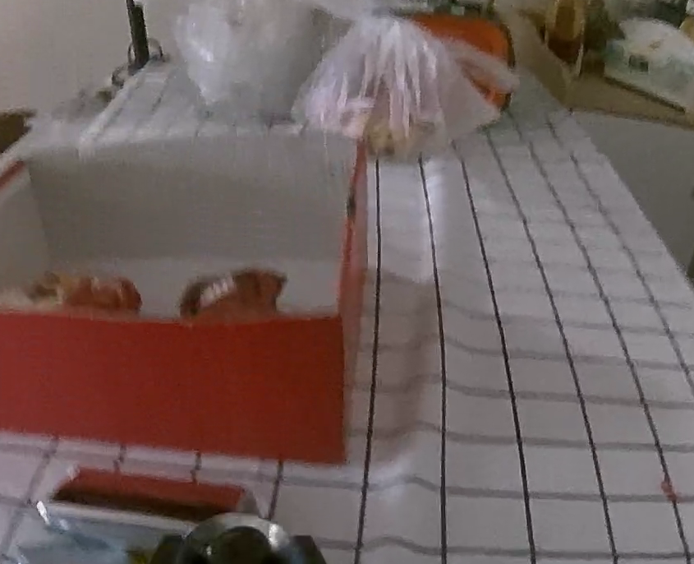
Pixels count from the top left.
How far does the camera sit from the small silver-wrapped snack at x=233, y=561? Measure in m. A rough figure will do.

0.12 m.

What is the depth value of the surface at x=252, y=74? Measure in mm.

725 mm.

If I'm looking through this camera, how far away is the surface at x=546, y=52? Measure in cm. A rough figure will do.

84 cm.

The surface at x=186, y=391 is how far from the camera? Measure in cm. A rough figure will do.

29 cm.

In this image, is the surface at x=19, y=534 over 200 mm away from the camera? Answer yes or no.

Yes.

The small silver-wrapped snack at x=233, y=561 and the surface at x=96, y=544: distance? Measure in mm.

181 mm.

